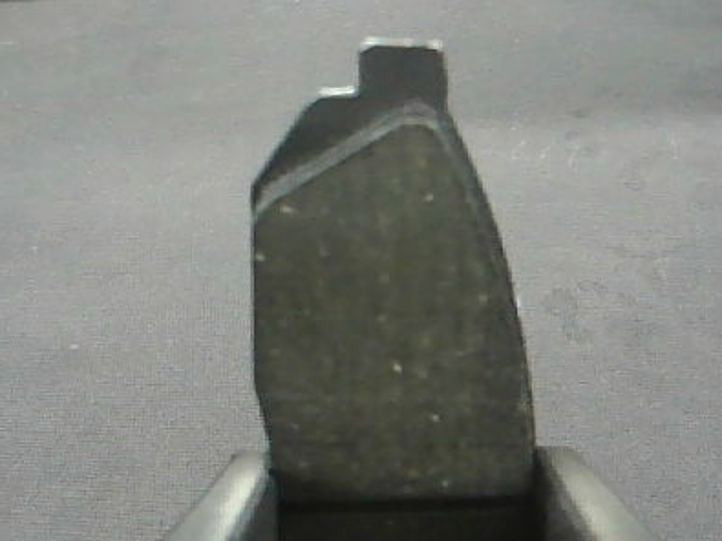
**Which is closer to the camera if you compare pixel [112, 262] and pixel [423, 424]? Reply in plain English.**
Pixel [423, 424] is closest.

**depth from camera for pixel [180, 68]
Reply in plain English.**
Close to 31.3 inches.

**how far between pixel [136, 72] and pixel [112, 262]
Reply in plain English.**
I'd say 11.3 inches.

